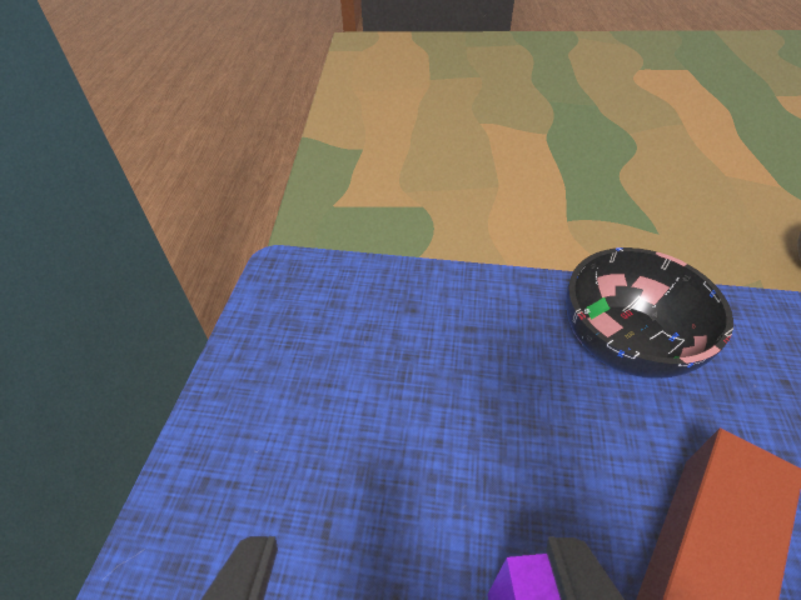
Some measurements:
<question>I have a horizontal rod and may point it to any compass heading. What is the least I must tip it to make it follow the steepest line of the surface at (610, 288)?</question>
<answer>~52°.</answer>
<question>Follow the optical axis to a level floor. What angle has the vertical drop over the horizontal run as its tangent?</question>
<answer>~48°.</answer>
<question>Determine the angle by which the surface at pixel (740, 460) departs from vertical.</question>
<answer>~90°.</answer>
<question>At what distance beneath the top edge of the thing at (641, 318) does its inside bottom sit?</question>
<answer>~3cm.</answer>
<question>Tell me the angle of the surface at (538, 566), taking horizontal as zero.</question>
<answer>~0°.</answer>
